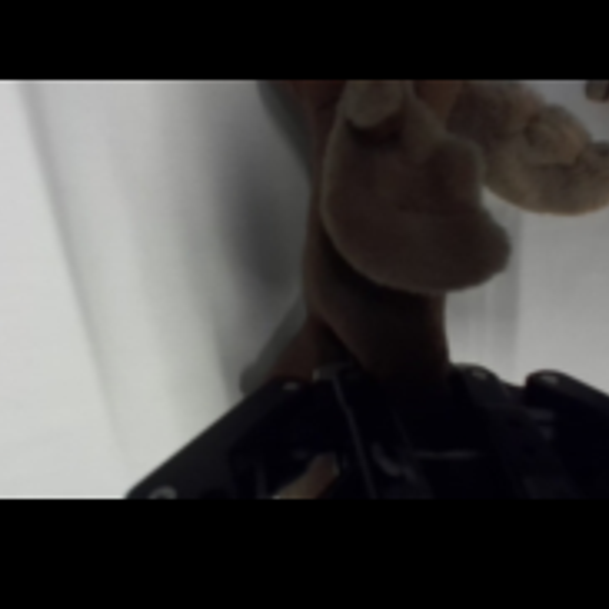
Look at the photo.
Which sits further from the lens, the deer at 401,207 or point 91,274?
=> point 91,274
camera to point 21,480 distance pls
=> approx. 8.6 in
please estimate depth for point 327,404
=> approx. 4.4 in
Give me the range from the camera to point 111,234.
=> approx. 6.9 in
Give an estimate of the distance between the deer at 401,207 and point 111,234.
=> approx. 5.2 in
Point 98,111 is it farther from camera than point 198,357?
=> no
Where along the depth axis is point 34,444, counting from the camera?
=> approx. 8.3 in
